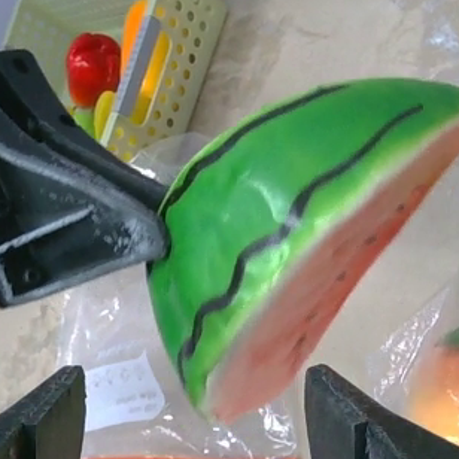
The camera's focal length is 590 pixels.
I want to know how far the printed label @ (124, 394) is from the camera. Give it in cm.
49
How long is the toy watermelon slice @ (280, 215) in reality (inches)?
4
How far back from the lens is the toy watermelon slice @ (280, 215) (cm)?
16
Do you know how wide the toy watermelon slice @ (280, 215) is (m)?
0.07
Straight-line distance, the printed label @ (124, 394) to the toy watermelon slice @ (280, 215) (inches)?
14
